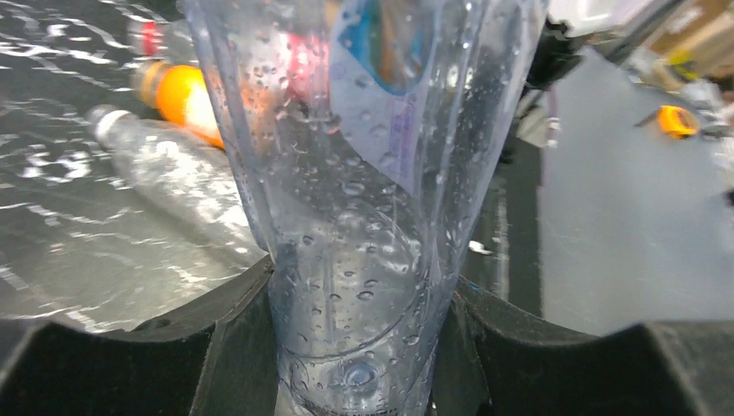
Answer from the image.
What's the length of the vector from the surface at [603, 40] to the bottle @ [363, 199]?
0.798 m.
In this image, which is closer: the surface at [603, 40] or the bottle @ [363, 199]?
The bottle @ [363, 199].
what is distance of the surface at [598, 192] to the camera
0.520 m.
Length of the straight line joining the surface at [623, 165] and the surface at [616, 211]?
0.100 m.
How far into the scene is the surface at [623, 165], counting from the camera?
0.567 m.
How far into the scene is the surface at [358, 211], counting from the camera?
0.080 m.
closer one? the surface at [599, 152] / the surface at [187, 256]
The surface at [187, 256].
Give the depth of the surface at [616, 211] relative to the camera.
0.515 m.
